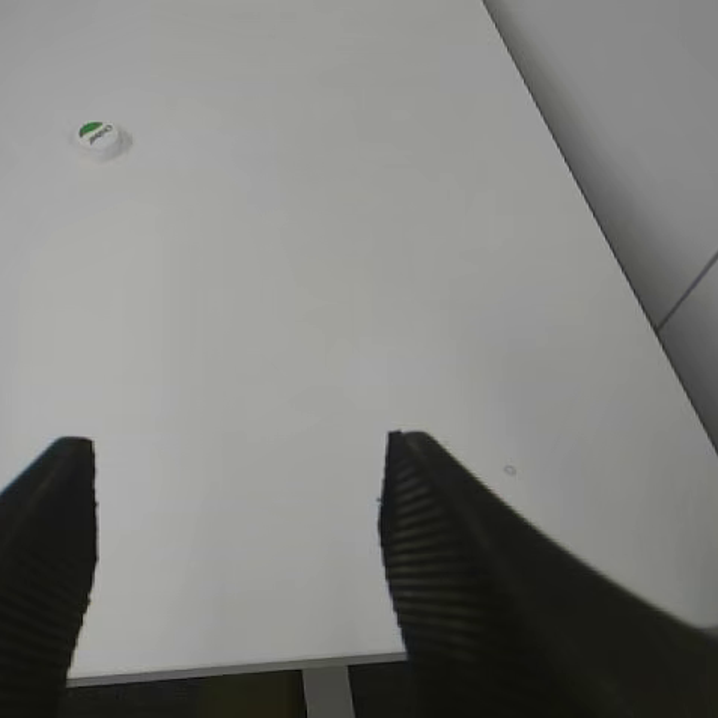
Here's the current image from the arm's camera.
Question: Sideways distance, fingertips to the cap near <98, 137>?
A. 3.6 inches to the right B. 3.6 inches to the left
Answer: B

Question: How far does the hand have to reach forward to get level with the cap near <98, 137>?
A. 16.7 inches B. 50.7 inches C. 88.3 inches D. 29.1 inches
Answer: A

